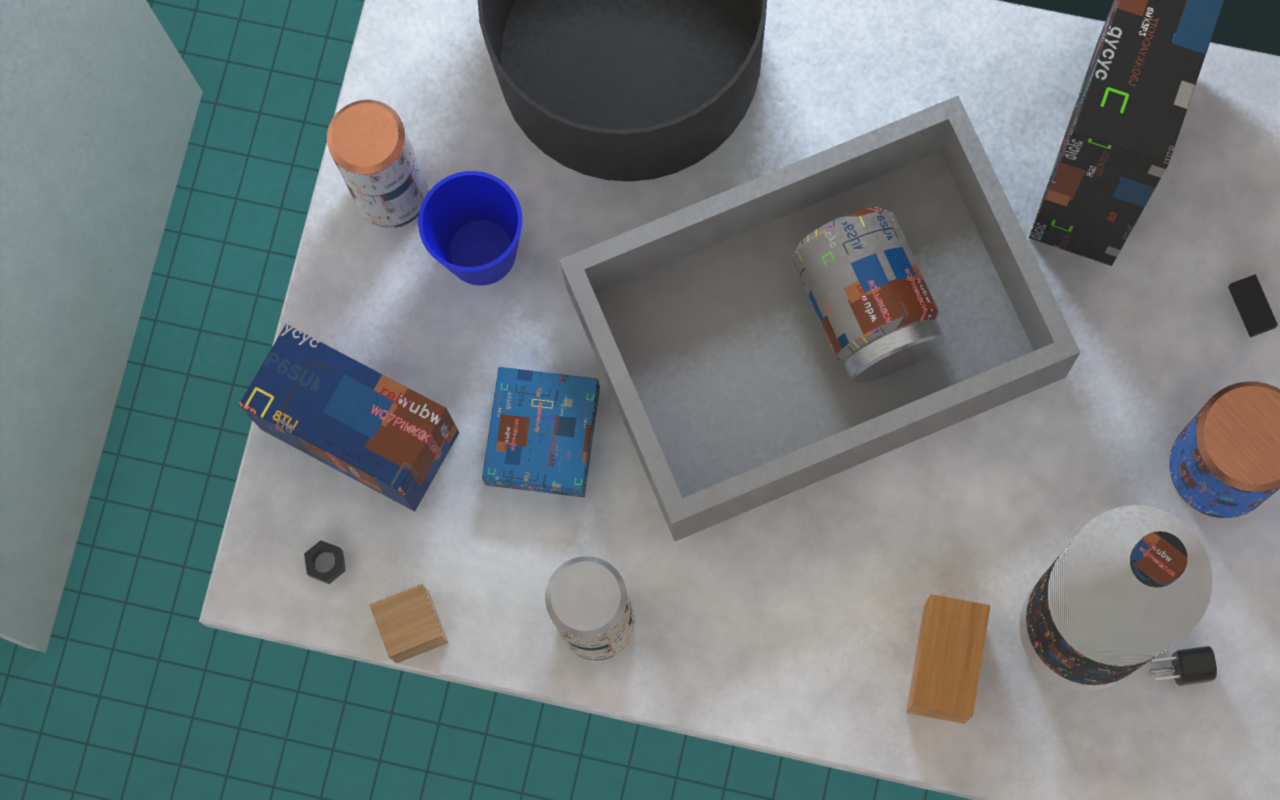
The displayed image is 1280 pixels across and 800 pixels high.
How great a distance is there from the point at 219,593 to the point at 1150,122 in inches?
28.06

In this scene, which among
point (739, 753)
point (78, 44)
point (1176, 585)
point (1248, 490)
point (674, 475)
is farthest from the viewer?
point (739, 753)

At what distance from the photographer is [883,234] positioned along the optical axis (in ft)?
5.451

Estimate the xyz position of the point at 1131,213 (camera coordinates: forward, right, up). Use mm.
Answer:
(1609, 326, 124)

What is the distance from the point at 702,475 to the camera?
5.586 feet

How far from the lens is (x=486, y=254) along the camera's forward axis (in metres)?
1.743

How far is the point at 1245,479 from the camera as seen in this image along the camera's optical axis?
1.579 m

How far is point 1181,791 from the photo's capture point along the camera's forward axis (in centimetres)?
164.5

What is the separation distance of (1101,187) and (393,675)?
3.348 feet

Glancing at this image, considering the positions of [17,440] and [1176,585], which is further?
[17,440]

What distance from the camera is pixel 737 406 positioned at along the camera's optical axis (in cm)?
171.2

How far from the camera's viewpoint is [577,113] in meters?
1.764

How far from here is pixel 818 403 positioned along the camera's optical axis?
5.613ft

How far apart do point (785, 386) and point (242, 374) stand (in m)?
0.864

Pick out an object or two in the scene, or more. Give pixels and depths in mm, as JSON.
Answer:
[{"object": "block", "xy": [408, 623], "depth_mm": 1651}, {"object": "bottle", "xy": [1116, 598], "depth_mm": 1409}]

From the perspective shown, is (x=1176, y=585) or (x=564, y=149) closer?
(x=1176, y=585)

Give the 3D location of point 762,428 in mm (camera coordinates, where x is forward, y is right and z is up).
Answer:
(1708, 86, -20)

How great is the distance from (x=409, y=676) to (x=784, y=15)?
856 mm
